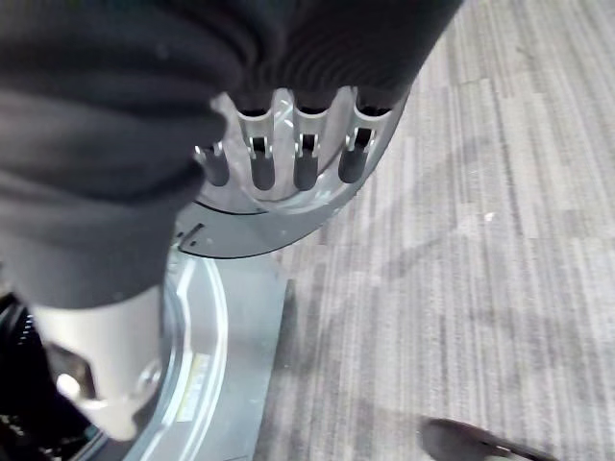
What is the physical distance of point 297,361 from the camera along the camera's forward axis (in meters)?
0.647

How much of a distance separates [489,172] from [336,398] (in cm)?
61.2

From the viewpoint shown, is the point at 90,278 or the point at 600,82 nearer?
the point at 90,278

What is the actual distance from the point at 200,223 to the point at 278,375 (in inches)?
16.15

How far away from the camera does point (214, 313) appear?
0.499m

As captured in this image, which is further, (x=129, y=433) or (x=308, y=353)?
(x=308, y=353)

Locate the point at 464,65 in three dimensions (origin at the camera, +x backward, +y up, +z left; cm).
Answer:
(-92.6, 56.0, -50.3)

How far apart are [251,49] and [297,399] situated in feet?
2.122

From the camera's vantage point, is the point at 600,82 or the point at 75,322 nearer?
the point at 75,322

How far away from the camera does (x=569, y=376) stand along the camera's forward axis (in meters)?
0.483

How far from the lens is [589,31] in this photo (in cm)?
82.3

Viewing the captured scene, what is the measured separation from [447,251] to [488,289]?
109 millimetres

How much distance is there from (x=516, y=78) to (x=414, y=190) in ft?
1.476

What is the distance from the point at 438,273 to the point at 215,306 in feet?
1.493

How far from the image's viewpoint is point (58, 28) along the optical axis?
0.045 meters

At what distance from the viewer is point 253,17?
0.205 feet

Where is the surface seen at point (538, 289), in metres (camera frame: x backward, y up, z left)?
(-0.556, -0.077, -0.438)

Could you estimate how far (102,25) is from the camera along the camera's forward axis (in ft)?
0.152

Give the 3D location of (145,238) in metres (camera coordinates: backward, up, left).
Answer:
(-0.072, 0.002, 0.037)

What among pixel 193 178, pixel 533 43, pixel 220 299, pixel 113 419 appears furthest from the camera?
pixel 533 43

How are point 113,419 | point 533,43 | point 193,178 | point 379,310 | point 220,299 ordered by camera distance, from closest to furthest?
point 193,178 < point 113,419 < point 220,299 < point 379,310 < point 533,43

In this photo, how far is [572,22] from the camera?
2.832 ft

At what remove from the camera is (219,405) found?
1.585 ft
